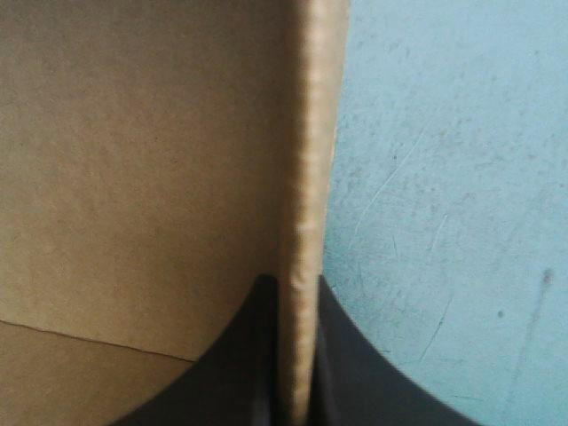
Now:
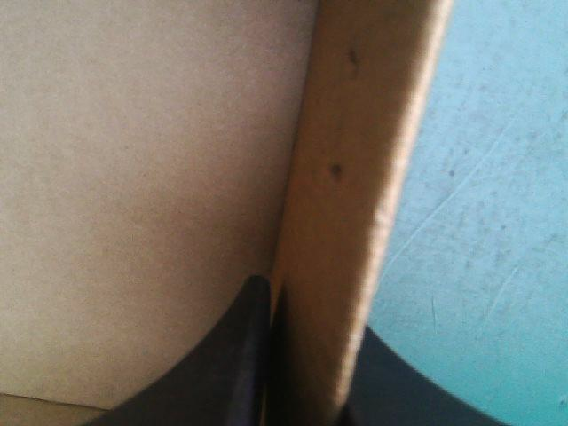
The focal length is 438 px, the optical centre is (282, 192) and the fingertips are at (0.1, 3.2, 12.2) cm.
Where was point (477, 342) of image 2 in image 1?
[428, 266]
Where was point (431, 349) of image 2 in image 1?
[397, 271]
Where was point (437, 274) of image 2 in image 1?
[394, 220]
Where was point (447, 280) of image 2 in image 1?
[401, 224]
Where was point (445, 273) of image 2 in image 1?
[399, 220]
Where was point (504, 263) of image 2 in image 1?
[437, 212]
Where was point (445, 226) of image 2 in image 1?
[395, 190]
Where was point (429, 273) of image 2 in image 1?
[388, 220]
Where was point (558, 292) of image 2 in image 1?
[478, 231]
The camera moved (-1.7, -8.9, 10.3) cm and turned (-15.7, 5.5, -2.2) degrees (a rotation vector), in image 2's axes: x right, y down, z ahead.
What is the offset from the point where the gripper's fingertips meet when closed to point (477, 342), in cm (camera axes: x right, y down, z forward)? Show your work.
Same point in image 1: (428, 266)
Lens distortion: small
Without the rotation = (428, 266) rotated by (15.7, -5.5, 2.2) degrees = (381, 149)
Shift in y = 149 - 342 = -193 px
Pixels from centre = 149 - 192 = -43 px
Depth = (focal length * move down - pixels from centre * move ahead) / shift = (438 * (-8.9) - (-43) * 10.3) / (-193) = (-3898.2 - (-442.9)) / (-193) = -3455.3 / (-193) = 17.9 cm
Right of the camera = (x - centre x) * depth / focal length = (477 - 282) * 17.9 / 438 = 8.0 cm
Down from the camera = (y - centre y) * depth / focal length = (342 - 192) * 17.9 / 438 = 6.1 cm
From the fingertips = (right, down, depth) - fingertips = (8.0, 6.1, 17.9) - (0.1, 3.2, 12.2) = (7.9, 2.9, 5.7) cm
Between the fingers? no
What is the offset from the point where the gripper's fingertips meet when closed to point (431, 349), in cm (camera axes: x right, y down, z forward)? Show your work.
Same point in image 1: (397, 271)
Lens distortion: small
Without the rotation = (397, 271) rotated by (15.7, -5.5, 2.2) degrees = (351, 153)
Shift in y = 153 - 349 = -196 px
Pixels from centre = 153 - 192 = -39 px
Depth = (focal length * move down - pixels from centre * move ahead) / shift = (438 * (-8.9) - (-39) * 10.3) / (-196) = (-3898.2 - (-401.7)) / (-196) = -3496.5 / (-196) = 17.8 cm
Right of the camera = (x - centre x) * depth / focal length = (431 - 282) * 17.8 / 438 = 6.1 cm
Down from the camera = (y - centre y) * depth / focal length = (349 - 192) * 17.8 / 438 = 6.4 cm
From the fingertips = (right, down, depth) - fingertips = (6.1, 6.4, 17.8) - (0.1, 3.2, 12.2) = (6.0, 3.2, 5.6) cm
Between the fingers? no
